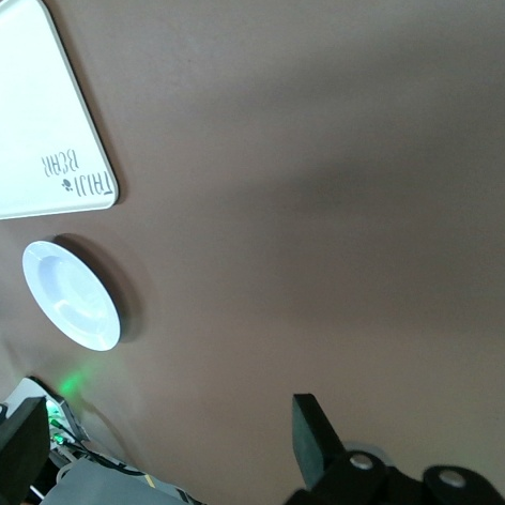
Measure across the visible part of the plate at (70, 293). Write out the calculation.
Real size ~ 21.6 cm
Edge pixels: (25, 250), (117, 342)
Size in pixels = sqrt((117 - 25)**2 + (342 - 250)**2) = 130 px
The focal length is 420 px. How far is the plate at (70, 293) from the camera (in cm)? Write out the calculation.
Distance from the camera = focal length * real size / size in pixels = 420 * 21.6 / 130 = 69.8 cm
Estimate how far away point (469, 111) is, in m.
0.30
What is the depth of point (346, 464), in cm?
10.3
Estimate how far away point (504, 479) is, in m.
0.44
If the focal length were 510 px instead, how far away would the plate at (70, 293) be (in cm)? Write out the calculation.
Distance from the camera = focal length * real size / size in pixels = 510 * 21.6 / 130 = 84.7 cm
